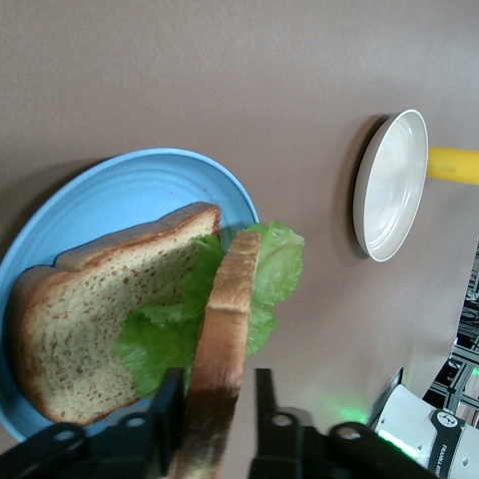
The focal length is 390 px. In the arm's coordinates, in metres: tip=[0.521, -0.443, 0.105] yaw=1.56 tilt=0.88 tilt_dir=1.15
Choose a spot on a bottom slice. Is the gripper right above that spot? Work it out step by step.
Bottom slice: at (92, 319)
Going straight down, the gripper lands at: (104, 311)
Offset right in the image ≈ -0.007 m
Offset up in the image ≈ -0.002 m
Image right, in the arm's axes = (cos(yaw), sin(yaw)) = (cos(1.56), sin(1.56)) = (0.011, 1.000)
Image up, in the arm's axes = (-sin(yaw), cos(yaw)) = (-1.000, 0.011)
Move = offset right · image right + offset up · image up = -0.007 · (0.011, 1.000) + (-0.002) · (-1.000, 0.011) = (0.002, -0.007) m
New position = tip + move = (0.521, -0.443) + (0.002, -0.007) = (0.523, -0.450) m
Distance to move = √(0.002² + (-0.007)²) = 0.007 m
Lined up (within 0.02 m)? 0.007 < 0.02, so yes
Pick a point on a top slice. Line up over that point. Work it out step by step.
Top slice: at (226, 310)
Going straight down, the gripper lands at: (104, 311)
Offset right in the image ≈ 0.012 m
Offset up in the image ≈ 0.032 m
Image right, in the arm's axes = (cos(yaw), sin(yaw)) = (cos(1.56), sin(1.56)) = (0.011, 1.000)
Image up, in the arm's axes = (-sin(yaw), cos(yaw)) = (-1.000, 0.011)
Move = offset right · image right + offset up · image up = 0.012 · (0.011, 1.000) + 0.032 · (-1.000, 0.011) = (-0.032, 0.012) m
New position = tip + move = (0.521, -0.443) + (-0.032, 0.012) = (0.489, -0.431) m
Distance to move = √((-0.032)² + 0.012²) = 0.034 m
Lined up to begin with (within 0.02 m)? 0.034 ≥ 0.02, so no
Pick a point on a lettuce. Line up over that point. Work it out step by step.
Lettuce: at (270, 259)
Going straight down, the gripper lands at: (104, 311)
Offset right in the image ≈ 0.107 m
Offset up in the image ≈ 0.005 m
Image right, in the arm's axes = (cos(yaw), sin(yaw)) = (cos(1.56), sin(1.56)) = (0.011, 1.000)
Image up, in the arm's axes = (-sin(yaw), cos(yaw)) = (-1.000, 0.011)
Move = offset right · image right + offset up · image up = 0.107 · (0.011, 1.000) + 0.005 · (-1.000, 0.011) = (-0.004, 0.107) m
New position = tip + move = (0.521, -0.443) + (-0.004, 0.107) = (0.517, -0.336) m
Distance to move = √((-0.004)² + 0.107²) = 0.107 m
Lined up to begin with (within 0.02 m)? 0.107 ≥ 0.02, so no
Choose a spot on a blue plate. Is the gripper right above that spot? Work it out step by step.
Blue plate: at (122, 180)
Going straight down, the gripper lands at: (104, 311)
Offset right in the image ≈ 0.032 m
Offset up in the image ≈ 0.068 m
Image right, in the arm's axes = (cos(yaw), sin(yaw)) = (cos(1.56), sin(1.56)) = (0.011, 1.000)
Image up, in the arm's axes = (-sin(yaw), cos(yaw)) = (-1.000, 0.011)
Move = offset right · image right + offset up · image up = 0.032 · (0.011, 1.000) + 0.068 · (-1.000, 0.011) = (-0.068, 0.033) m
New position = tip + move = (0.521, -0.443) + (-0.068, 0.033) = (0.453, -0.410) m
Distance to move = √((-0.068)² + 0.033²) = 0.076 m
Lined up (within 0.02 m)? 0.076 ≥ 0.02, so no
